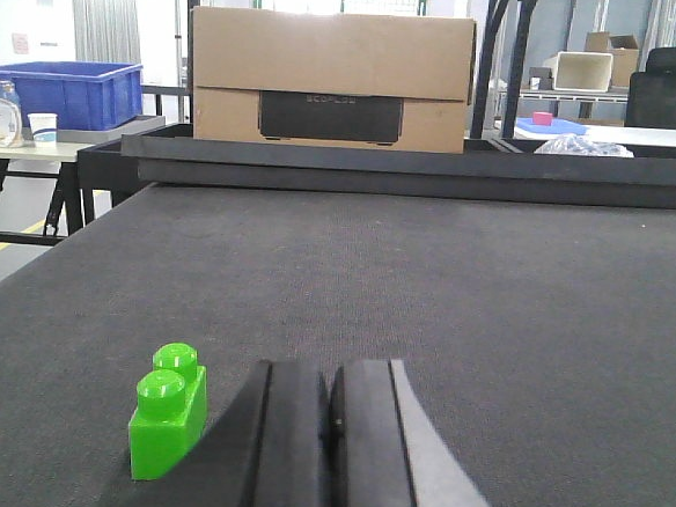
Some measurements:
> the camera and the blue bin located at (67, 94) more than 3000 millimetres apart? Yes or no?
No.
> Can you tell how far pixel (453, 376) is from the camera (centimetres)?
About 43.6 centimetres.
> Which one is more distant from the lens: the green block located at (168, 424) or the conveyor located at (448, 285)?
The conveyor.
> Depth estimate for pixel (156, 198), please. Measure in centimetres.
About 89.7 centimetres.
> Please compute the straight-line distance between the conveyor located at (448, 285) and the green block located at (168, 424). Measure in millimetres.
About 366 millimetres.
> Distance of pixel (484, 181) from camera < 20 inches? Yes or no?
No.
